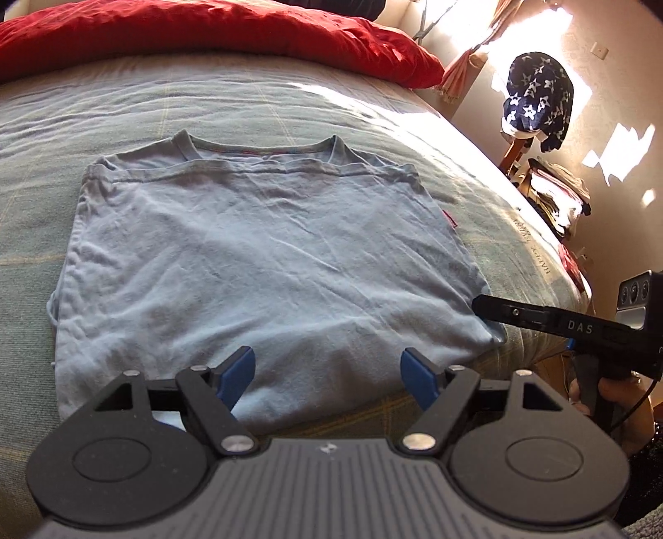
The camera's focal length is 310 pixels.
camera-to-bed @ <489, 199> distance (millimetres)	485
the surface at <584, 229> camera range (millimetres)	1160
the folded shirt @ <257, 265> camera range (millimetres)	221
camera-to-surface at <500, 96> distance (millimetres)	1378
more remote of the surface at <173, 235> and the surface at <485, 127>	surface at <485, 127>
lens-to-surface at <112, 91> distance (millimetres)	338
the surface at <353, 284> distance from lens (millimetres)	241
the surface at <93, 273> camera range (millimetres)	167
